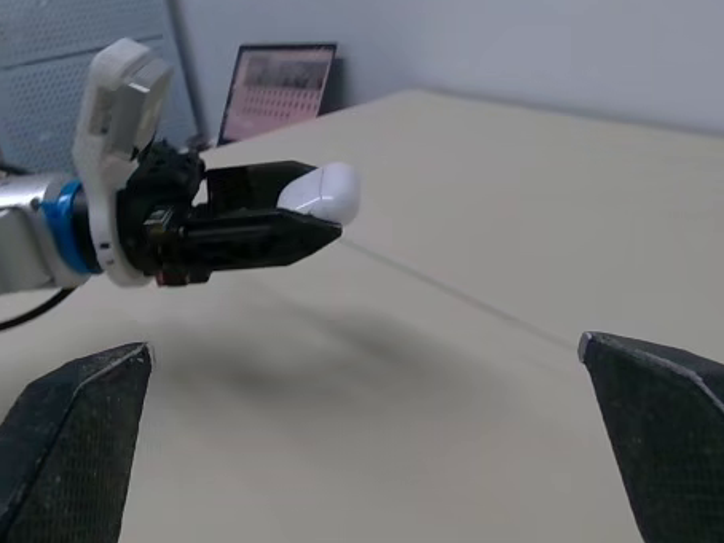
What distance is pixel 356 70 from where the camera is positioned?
1.03 m

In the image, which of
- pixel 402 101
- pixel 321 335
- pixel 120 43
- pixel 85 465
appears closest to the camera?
pixel 85 465

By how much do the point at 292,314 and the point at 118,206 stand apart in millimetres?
153

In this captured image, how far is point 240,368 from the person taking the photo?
37.0 centimetres

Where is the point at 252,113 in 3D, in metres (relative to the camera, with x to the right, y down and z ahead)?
(-0.199, -0.285, 1.127)

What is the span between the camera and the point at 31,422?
67mm

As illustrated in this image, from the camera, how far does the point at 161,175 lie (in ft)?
1.01

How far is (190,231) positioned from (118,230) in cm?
3.9

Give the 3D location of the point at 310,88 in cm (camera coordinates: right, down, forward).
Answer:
(-8.6, -29.7, 102.0)

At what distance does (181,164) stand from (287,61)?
810 millimetres

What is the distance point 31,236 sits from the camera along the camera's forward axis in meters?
0.31

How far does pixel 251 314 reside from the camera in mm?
427

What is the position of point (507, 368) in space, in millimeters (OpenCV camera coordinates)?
(81, 54, 351)

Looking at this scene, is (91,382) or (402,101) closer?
(91,382)

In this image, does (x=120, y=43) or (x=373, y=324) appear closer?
(x=120, y=43)

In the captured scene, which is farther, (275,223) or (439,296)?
(439,296)

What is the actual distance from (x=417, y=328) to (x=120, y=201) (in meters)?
0.19

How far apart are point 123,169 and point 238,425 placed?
14.3 centimetres

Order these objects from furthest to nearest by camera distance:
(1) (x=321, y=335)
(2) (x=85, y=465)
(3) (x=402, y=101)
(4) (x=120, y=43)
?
1. (3) (x=402, y=101)
2. (1) (x=321, y=335)
3. (4) (x=120, y=43)
4. (2) (x=85, y=465)

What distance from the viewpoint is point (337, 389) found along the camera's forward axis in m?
0.34

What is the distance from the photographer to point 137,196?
30.6 centimetres

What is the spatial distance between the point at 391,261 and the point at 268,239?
191mm

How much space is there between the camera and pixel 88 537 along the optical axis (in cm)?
7.1
